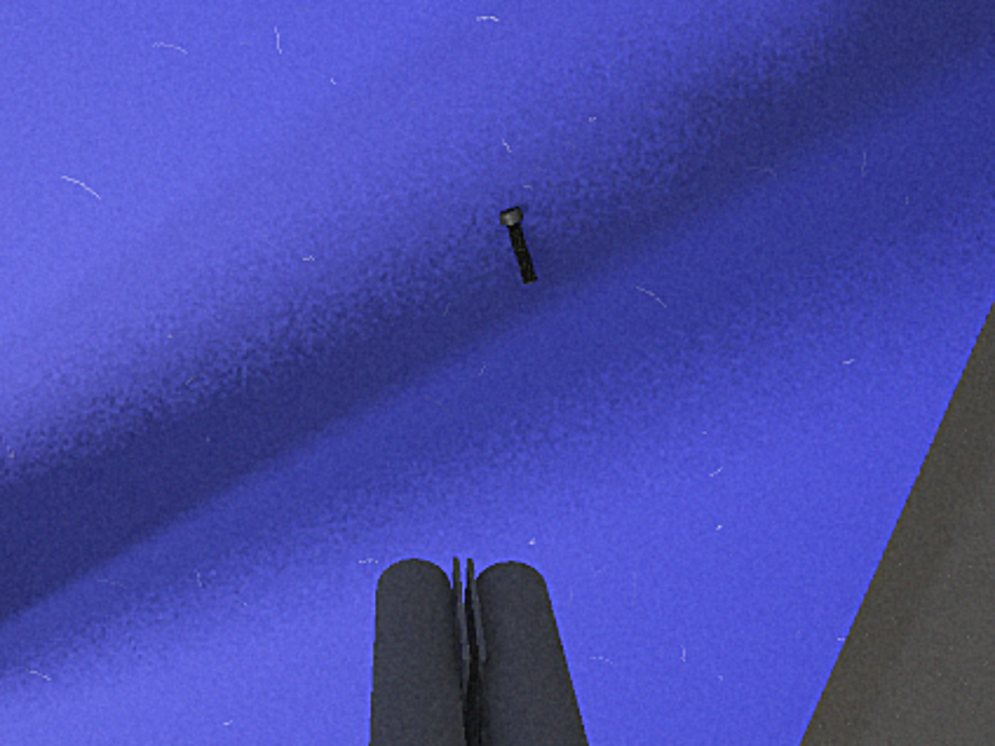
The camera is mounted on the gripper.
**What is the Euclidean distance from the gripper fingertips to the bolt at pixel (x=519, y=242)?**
0.182 m

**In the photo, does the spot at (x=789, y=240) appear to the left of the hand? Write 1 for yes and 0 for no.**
0

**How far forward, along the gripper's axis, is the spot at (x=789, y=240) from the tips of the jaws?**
0.189 m

